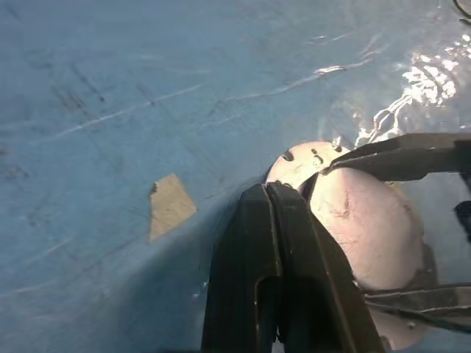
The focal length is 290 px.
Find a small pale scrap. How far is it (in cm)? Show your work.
Pixel: (172, 205)
Opposite edges: (152, 190), (175, 226)
Size in pixels = sqrt((175 - 152)^2 + (226 - 190)^2) = 43 px
Actual size: about 2.1 cm
Depth = focal length * actual size / size in pixels = 290 * 2.1 / 43 = 14.2 cm
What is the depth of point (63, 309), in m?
0.10
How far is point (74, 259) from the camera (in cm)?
11.2
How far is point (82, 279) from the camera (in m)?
0.11
